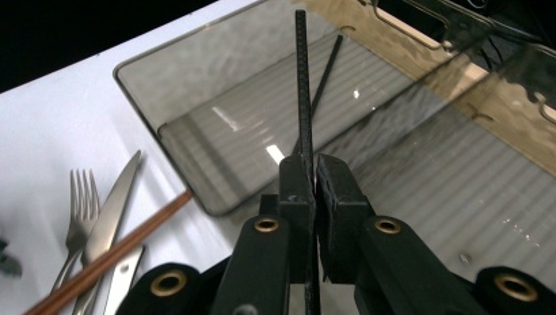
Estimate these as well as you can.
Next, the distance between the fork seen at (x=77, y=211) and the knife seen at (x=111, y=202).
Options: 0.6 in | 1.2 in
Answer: 1.2 in
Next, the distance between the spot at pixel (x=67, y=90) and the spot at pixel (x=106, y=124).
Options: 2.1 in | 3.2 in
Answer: 3.2 in
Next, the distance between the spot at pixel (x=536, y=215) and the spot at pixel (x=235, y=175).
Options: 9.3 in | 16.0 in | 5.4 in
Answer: 9.3 in
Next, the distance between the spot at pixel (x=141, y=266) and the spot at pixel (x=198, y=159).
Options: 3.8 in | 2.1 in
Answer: 3.8 in
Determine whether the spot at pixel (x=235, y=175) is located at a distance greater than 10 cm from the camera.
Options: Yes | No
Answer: Yes
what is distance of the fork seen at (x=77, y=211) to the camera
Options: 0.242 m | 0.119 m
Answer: 0.242 m
